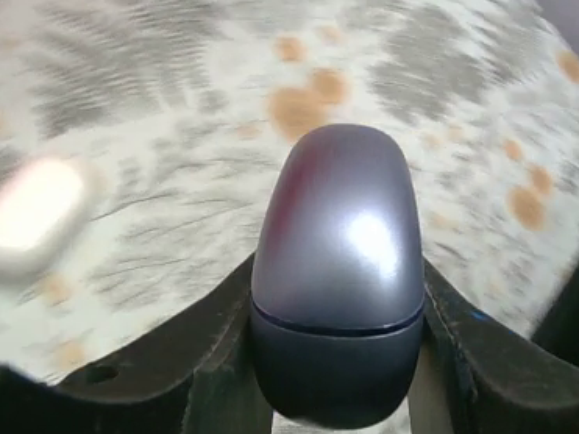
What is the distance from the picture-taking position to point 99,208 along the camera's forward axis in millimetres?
341

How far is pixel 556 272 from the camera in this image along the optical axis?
49.6 cm

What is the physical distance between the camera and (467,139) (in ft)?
1.654

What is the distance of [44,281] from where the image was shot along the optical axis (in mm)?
316

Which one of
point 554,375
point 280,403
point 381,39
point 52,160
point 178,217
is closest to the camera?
point 554,375

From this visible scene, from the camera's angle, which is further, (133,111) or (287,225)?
(133,111)

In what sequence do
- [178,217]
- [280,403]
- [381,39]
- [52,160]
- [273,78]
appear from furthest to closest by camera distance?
[381,39] > [273,78] > [178,217] > [52,160] > [280,403]

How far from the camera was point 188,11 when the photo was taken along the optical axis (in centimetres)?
41.6

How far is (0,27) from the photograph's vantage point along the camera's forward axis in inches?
13.88

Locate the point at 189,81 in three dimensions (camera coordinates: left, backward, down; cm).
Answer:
(6.3, -39.7, -8.7)

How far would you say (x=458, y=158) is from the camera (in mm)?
490

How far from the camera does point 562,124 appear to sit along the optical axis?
1.901 ft

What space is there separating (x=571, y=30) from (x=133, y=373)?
718 millimetres

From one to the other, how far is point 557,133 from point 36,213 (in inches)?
18.54

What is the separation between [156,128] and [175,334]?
29.6 centimetres

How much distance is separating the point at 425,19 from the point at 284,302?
0.501 m

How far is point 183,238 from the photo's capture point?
357mm

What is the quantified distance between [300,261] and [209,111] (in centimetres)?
31.9

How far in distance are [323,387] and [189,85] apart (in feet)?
1.093

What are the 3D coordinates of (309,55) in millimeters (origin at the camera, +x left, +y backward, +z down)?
(-16, -454, -121)

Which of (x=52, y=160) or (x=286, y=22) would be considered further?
(x=286, y=22)

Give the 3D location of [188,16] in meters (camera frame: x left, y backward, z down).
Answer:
(0.068, -0.415, -0.136)

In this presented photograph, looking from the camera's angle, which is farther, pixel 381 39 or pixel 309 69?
pixel 381 39
